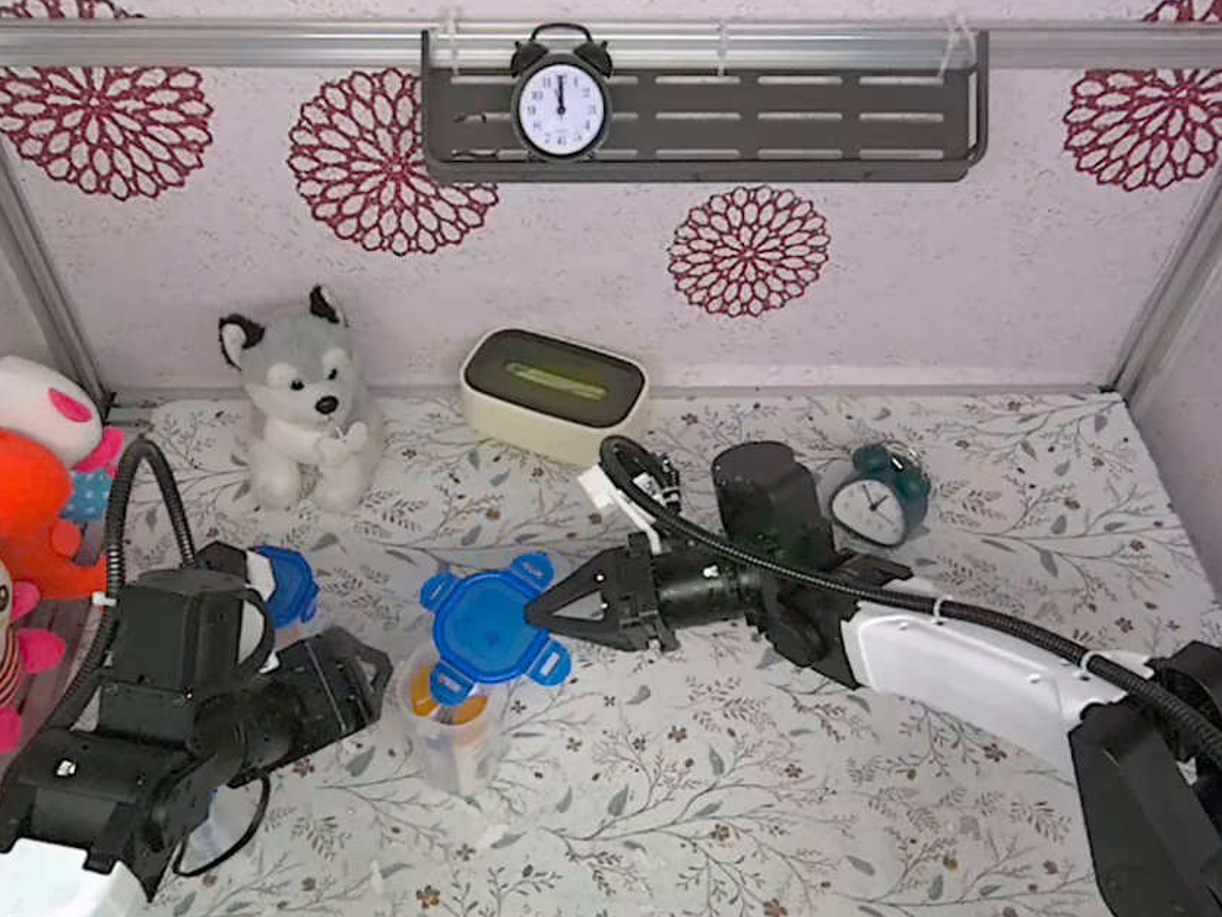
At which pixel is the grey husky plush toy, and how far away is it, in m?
(306, 378), 1.007 m
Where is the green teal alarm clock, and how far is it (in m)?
(879, 500), 1.075 m
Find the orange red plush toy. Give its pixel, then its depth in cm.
(6, 481), 90.7 cm
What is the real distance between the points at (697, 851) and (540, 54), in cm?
68.5
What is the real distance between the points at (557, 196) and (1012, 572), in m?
0.591
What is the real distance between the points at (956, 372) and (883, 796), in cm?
56.2
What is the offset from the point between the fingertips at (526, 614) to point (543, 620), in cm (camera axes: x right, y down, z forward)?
1.2, 0.3, -1.2
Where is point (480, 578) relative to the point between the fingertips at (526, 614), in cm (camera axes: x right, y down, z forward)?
-3.5, -2.6, 0.9
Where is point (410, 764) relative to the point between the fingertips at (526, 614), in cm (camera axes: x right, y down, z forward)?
-10.7, 14.5, 14.2
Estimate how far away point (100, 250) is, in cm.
112.6
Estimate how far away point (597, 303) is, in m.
1.199
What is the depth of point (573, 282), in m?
1.177
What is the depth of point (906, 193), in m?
1.095
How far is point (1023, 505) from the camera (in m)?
1.149
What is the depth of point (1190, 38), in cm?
95.9
